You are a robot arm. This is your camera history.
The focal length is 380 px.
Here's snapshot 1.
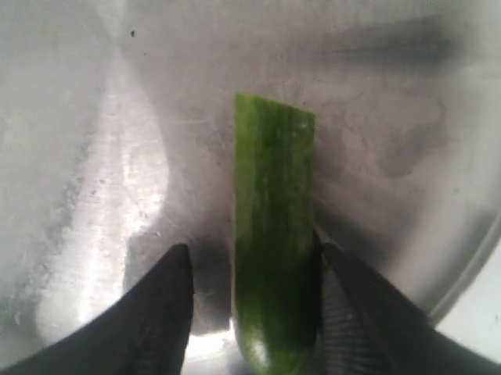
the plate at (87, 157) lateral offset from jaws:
5.4 cm to the left
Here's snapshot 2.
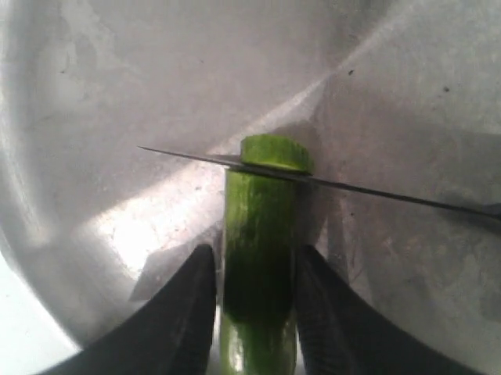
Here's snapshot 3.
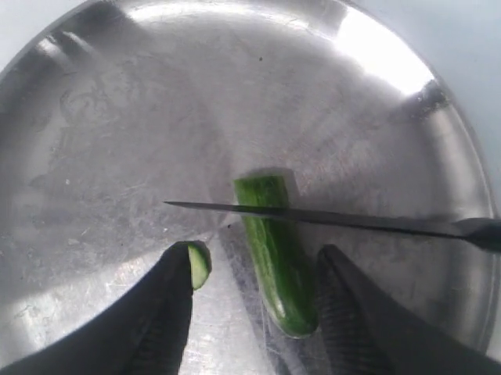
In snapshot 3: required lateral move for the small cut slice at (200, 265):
left
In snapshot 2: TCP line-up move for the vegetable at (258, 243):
0.1 cm to the right, then 1.4 cm up
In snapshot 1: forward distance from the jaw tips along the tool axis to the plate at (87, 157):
1.8 cm
